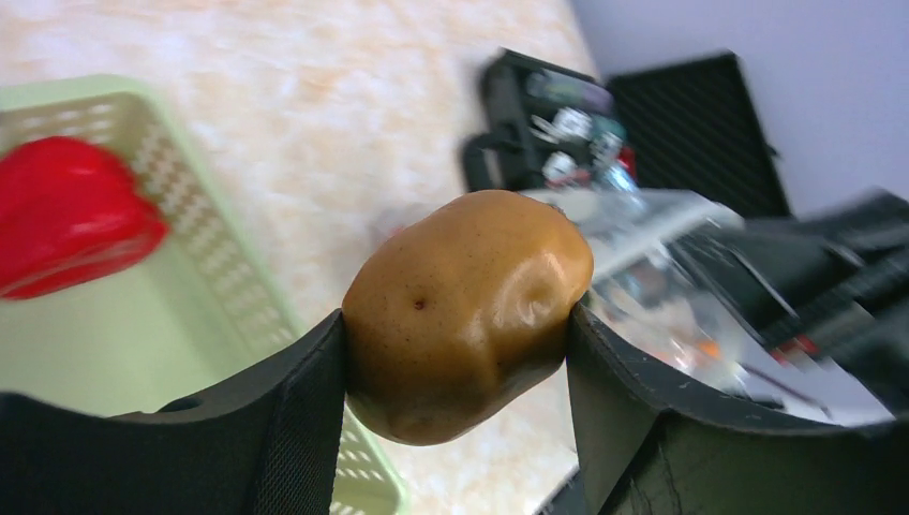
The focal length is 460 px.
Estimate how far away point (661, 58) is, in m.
0.748
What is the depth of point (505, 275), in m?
0.123
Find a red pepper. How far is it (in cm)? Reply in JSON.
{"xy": [80, 227], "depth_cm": 22.2}
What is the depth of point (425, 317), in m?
0.119
